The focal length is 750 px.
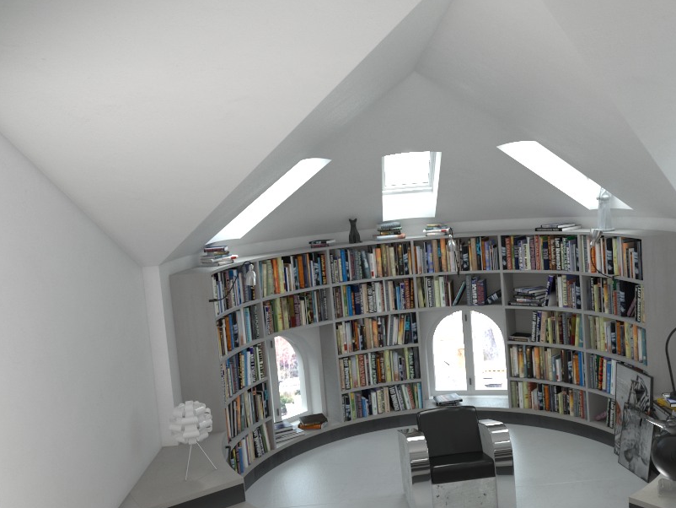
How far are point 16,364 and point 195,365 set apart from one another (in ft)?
8.71

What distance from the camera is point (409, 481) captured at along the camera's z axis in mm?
5954

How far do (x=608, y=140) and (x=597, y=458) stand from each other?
334 cm

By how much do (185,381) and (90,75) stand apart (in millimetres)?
3542

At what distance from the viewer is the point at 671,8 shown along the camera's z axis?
3.14m

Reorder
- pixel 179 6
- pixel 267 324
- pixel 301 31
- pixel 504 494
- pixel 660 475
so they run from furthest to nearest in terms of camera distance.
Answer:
1. pixel 267 324
2. pixel 504 494
3. pixel 660 475
4. pixel 301 31
5. pixel 179 6

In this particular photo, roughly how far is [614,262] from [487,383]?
26.6m

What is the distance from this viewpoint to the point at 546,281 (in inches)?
307

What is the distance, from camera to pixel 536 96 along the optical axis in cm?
469

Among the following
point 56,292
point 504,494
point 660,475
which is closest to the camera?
point 56,292

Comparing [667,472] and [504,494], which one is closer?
[667,472]

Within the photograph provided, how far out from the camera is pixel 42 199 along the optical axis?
4242 mm

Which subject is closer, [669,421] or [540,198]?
[669,421]

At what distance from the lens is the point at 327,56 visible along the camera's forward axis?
3342 mm

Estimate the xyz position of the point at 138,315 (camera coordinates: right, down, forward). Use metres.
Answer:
(-1.53, 0.47, 5.82)

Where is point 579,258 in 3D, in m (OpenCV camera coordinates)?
(2.33, 0.04, 7.11)

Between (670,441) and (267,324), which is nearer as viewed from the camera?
(670,441)

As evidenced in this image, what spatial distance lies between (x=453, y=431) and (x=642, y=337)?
188 centimetres

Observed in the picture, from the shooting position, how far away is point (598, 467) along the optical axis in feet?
21.5

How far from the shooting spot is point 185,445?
6126 millimetres

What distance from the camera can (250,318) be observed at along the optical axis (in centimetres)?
720

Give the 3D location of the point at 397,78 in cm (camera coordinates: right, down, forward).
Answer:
(44, -131, 556)

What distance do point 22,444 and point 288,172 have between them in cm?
380
